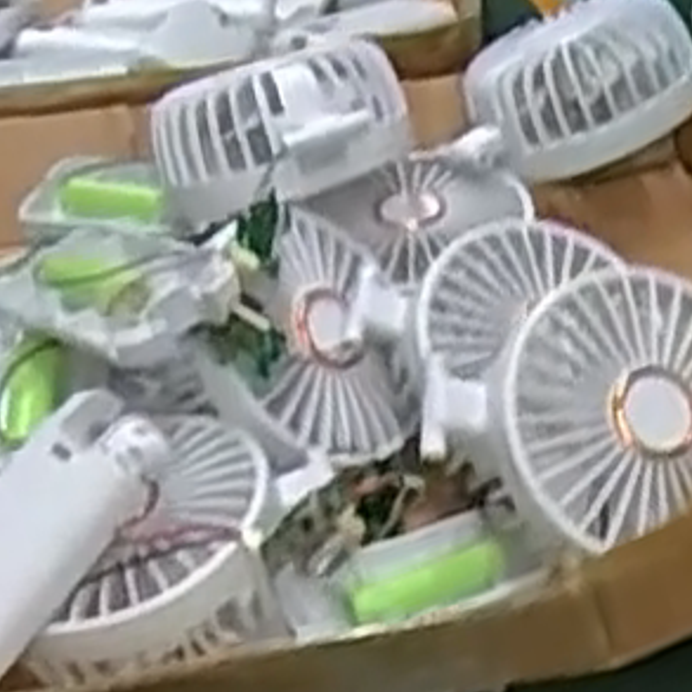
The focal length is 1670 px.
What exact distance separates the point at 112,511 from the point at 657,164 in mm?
340

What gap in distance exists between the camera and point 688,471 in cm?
46.4

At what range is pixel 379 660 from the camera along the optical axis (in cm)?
43.6

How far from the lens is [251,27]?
0.775 metres

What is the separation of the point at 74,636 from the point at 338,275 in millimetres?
159

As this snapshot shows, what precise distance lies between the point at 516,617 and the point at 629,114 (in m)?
0.236

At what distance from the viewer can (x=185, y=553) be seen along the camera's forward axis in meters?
0.450

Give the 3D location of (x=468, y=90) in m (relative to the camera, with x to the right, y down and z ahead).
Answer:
(0.047, -0.098, 0.641)

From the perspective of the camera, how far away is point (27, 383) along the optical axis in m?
0.505

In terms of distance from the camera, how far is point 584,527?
44.9cm

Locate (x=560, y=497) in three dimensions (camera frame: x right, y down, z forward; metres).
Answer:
(0.059, 0.041, 0.452)

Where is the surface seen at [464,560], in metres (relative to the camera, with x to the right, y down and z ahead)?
(0.035, 0.065, 0.498)

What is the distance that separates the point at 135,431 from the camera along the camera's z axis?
0.453 meters

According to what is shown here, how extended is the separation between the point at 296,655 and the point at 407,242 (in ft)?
0.681

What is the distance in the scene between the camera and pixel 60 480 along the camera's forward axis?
456 millimetres

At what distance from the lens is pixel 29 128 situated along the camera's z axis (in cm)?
70.0
